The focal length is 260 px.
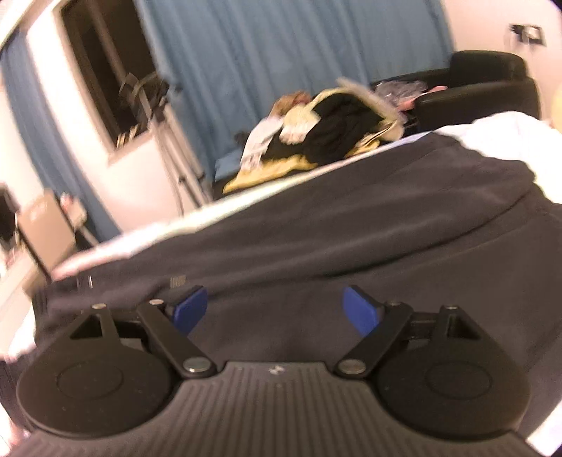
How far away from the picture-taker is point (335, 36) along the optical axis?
3.621 ft

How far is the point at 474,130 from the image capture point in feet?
1.305

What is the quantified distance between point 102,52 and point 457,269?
6.926 feet

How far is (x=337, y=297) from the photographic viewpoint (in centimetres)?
25.3

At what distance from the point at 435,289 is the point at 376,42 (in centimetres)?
147.8

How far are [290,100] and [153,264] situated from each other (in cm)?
111.1

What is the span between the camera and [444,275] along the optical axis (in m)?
0.222

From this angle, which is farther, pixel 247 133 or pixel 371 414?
pixel 247 133

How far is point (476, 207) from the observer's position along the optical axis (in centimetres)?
25.0

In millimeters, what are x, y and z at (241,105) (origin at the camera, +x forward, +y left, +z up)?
(1339, 194, 686)

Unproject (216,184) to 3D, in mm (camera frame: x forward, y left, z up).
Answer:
(1204, 284, 208)

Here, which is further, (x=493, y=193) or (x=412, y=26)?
(x=412, y=26)

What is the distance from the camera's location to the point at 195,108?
51.47 inches

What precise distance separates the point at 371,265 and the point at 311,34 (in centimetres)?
136.7

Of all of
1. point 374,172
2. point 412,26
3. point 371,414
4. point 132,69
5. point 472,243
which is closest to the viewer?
point 371,414

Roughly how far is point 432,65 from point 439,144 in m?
1.336

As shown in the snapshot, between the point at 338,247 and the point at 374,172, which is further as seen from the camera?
the point at 374,172

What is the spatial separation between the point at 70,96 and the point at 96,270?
1.676m

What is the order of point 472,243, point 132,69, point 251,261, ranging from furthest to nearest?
point 132,69 → point 251,261 → point 472,243

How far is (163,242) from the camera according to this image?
0.455 m

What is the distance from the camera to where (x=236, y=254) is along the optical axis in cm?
35.7

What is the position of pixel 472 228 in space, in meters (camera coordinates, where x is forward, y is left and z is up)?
(0.243, -0.229, 0.000)

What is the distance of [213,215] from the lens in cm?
53.0
